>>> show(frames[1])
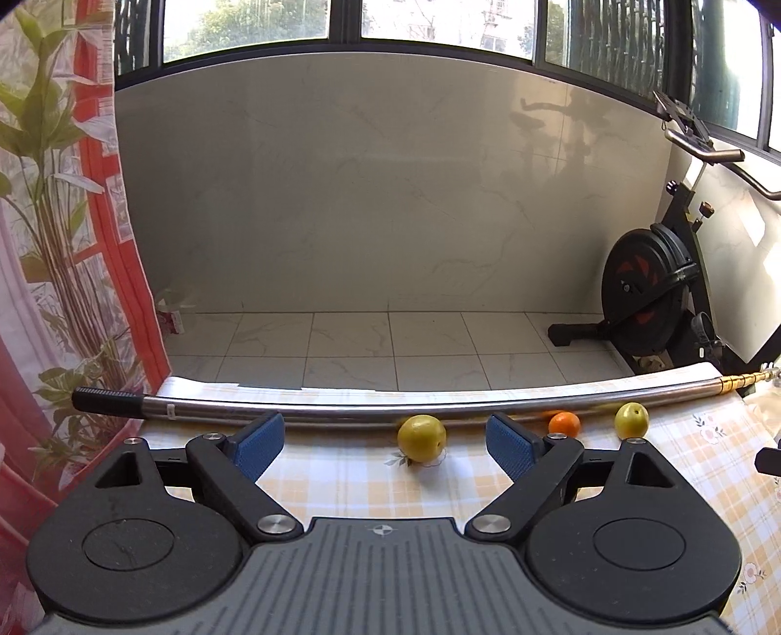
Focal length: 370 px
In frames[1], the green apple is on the right.
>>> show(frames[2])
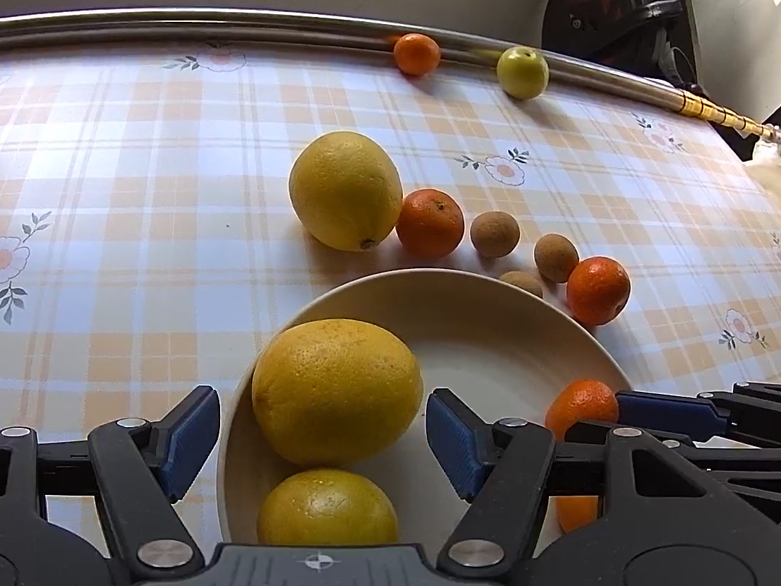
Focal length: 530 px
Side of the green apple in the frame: right.
